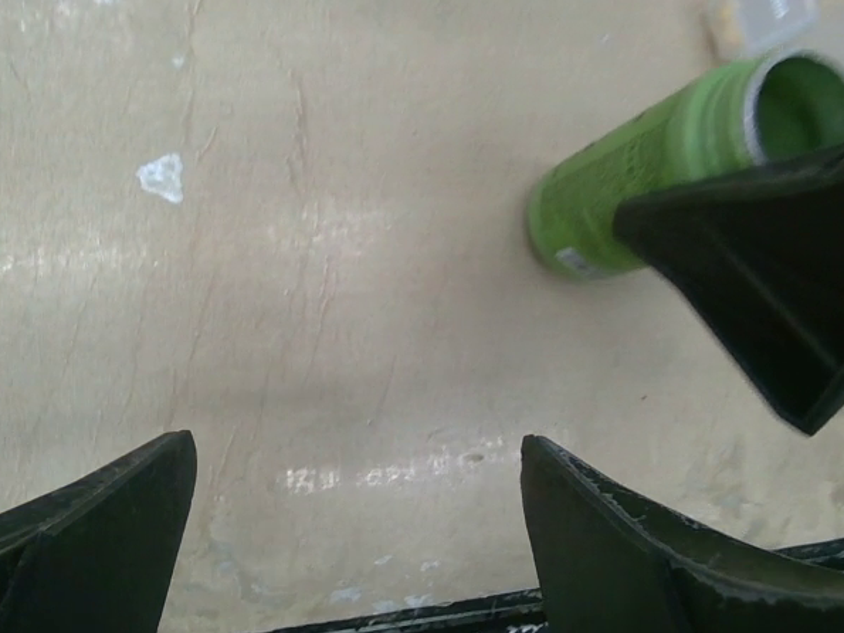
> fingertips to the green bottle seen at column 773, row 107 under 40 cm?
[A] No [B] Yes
[B]
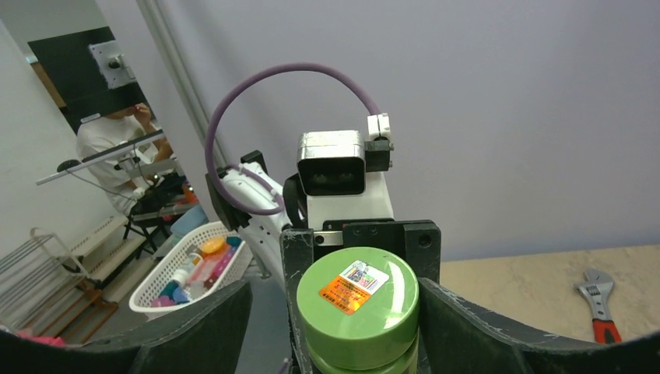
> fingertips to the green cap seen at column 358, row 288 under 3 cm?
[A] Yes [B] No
[A]
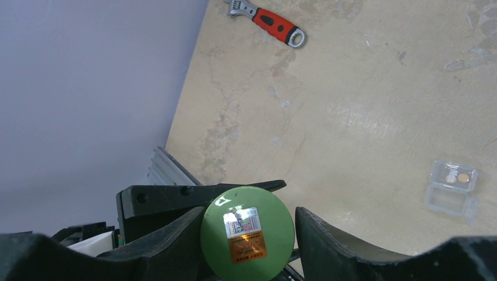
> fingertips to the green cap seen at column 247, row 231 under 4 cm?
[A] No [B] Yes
[B]
